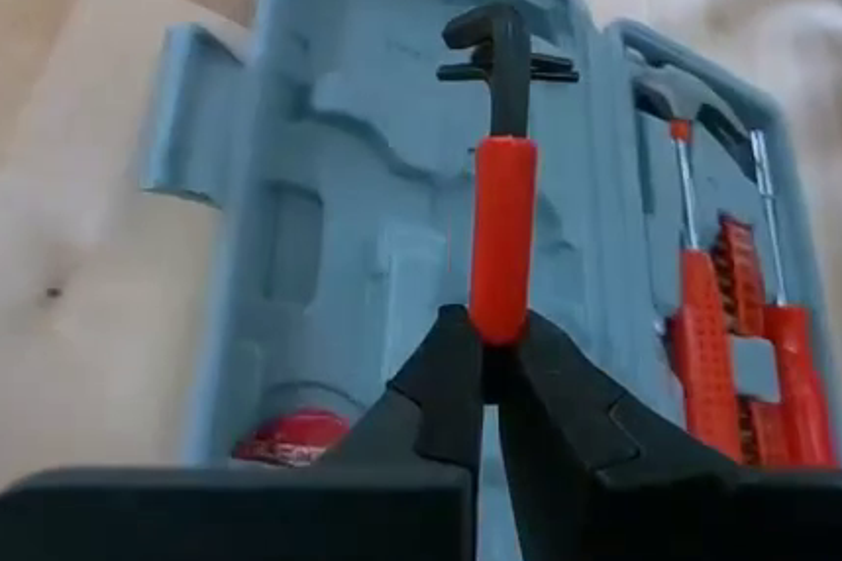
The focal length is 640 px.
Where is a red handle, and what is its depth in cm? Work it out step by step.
Pixel: (505, 152)
Endpoints: (498, 344), (507, 136)
Span in pixels = sqrt((507 - 498)^2 + (344 - 136)^2) = 208 px
True span ≈ 3.0 cm
Depth = focal length * true span / span in pixels = 640 * 3.0 / 208 = 9.2 cm
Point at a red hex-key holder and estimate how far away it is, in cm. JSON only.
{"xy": [487, 30], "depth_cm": 10.6}
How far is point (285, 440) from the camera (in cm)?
14.8
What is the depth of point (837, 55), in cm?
43.3
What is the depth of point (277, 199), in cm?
16.8
